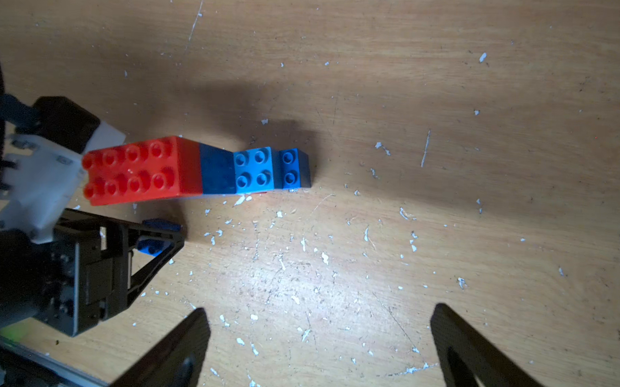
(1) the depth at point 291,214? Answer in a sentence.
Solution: In this image, the depth of point 291,214 is roughly 9.2 inches.
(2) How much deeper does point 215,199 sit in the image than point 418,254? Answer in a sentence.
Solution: The front-to-back separation from point 418,254 back to point 215,199 is 1.8 inches.
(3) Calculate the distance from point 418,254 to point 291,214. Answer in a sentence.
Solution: The direct distance between point 418,254 and point 291,214 works out to 4.9 inches.
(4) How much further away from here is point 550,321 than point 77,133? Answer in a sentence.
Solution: The additional distance from the camera to point 550,321, beyond point 77,133, is 1.0 inches.
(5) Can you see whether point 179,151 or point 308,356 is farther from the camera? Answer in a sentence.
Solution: Out of point 179,151 and point 308,356, the one further from the camera is point 308,356.
